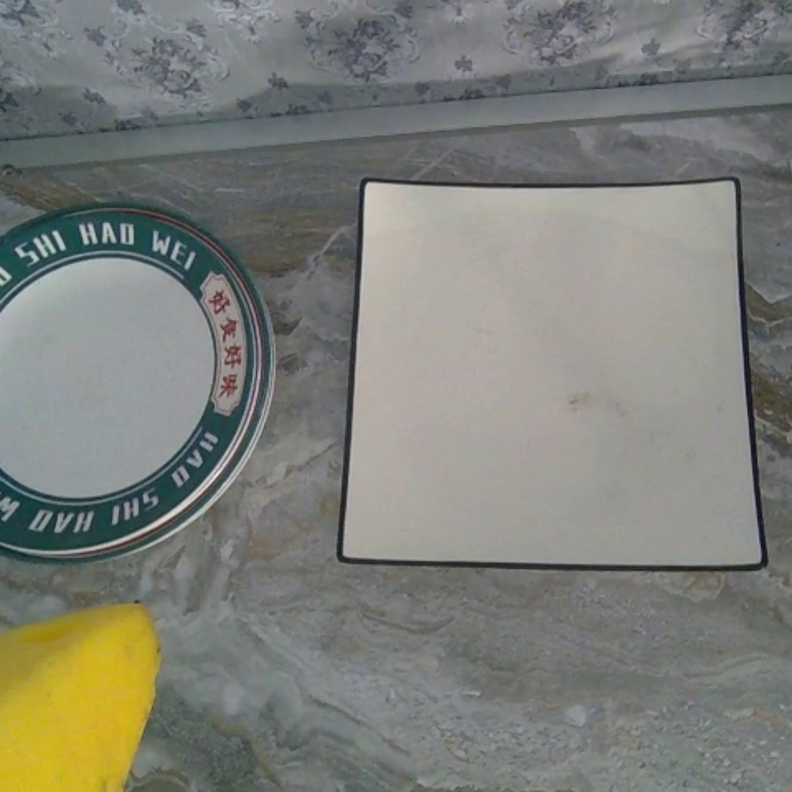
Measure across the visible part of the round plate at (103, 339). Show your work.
Actual span ≈ 18.7 cm
Edges: (103, 207), (103, 555)
Apparent span = 555 - 207 = 348 px
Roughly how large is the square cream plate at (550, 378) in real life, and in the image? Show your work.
Actual span ≈ 22.2 cm
Edges: (352, 374), (748, 374)
Apparent span = 748 - 352 = 396 px
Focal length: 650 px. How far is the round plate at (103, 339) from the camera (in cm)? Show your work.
Distance = focal length · actual span / apparent span = 650 · 18.7 / 348 = 34.9 cm
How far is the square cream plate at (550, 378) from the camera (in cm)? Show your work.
Distance = focal length · actual span / apparent span = 650 · 22.2 / 396 = 36.4 cm
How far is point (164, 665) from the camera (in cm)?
33.8
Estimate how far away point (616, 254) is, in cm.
37.5
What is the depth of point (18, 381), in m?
0.345
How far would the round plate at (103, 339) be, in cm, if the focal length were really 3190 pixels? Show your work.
Distance = focal length · actual span / apparent span = 3190 · 18.7 / 348 = 171.4 cm
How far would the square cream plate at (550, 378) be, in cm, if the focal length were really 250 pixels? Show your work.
Distance = focal length · actual span / apparent span = 250 · 22.2 / 396 = 14.0 cm
